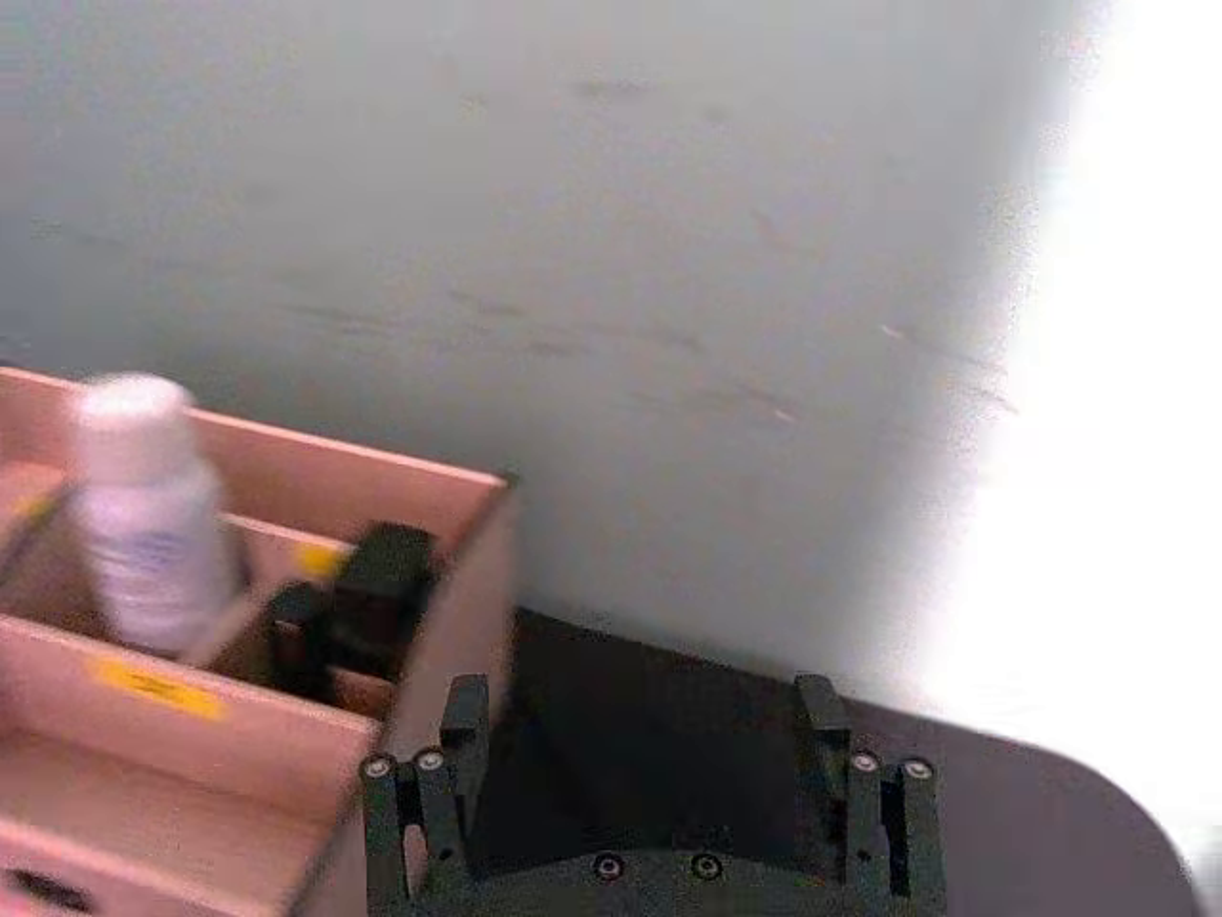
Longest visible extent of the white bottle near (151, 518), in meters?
0.104 m.
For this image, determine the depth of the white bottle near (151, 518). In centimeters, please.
25.2 cm.
